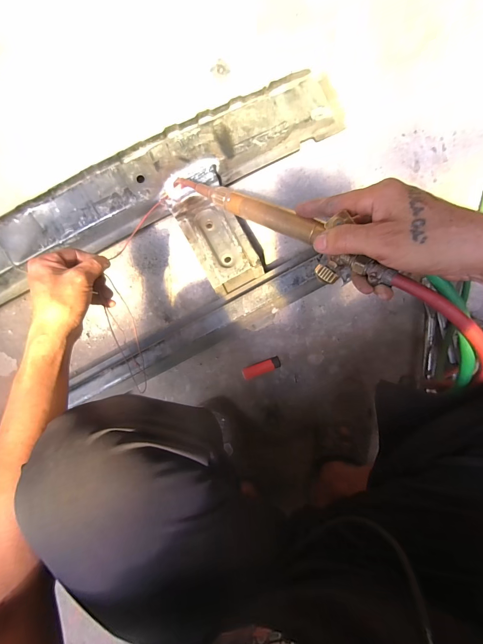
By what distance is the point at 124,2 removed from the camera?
1.830ft

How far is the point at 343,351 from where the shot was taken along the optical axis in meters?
0.598

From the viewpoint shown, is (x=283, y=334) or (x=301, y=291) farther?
(x=283, y=334)

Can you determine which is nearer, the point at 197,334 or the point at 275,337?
the point at 197,334

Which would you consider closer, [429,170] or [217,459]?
[217,459]

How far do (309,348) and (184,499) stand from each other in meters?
0.417

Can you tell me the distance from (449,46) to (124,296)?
815 millimetres

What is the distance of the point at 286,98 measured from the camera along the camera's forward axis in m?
0.497

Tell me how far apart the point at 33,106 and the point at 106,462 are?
71.9cm

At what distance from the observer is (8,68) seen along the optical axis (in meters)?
0.550

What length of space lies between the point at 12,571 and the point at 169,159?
0.531m

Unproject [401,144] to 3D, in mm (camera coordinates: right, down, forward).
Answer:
(314, -348, 575)

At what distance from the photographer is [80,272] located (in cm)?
32.2

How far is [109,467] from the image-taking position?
0.201 metres

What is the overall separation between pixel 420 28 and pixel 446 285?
2.205ft

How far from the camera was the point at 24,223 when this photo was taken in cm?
45.2

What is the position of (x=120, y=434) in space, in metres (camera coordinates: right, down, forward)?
(-0.094, 0.088, 0.216)

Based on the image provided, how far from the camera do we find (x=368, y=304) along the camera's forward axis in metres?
0.592

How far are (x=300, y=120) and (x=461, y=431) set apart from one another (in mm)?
519

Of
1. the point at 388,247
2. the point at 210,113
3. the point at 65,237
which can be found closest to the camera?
the point at 388,247

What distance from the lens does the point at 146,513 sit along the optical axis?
0.681ft

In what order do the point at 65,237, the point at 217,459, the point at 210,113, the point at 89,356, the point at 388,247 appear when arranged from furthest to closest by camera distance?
1. the point at 89,356
2. the point at 210,113
3. the point at 65,237
4. the point at 217,459
5. the point at 388,247

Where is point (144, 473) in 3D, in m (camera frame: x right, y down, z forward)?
(-0.075, 0.117, 0.215)
